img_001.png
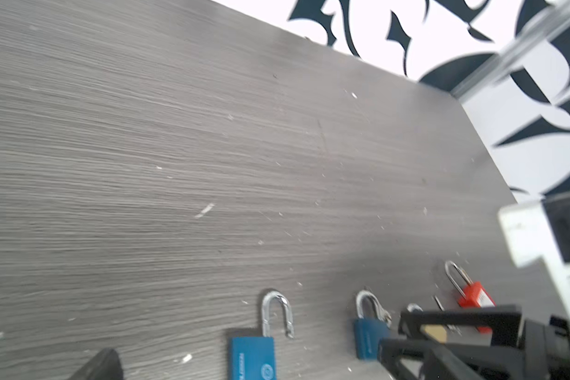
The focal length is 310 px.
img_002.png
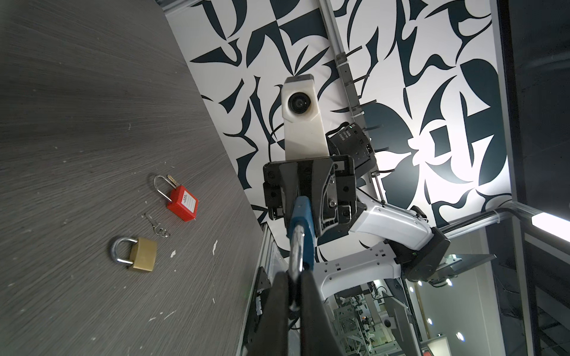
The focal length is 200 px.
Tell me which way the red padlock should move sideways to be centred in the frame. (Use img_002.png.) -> right
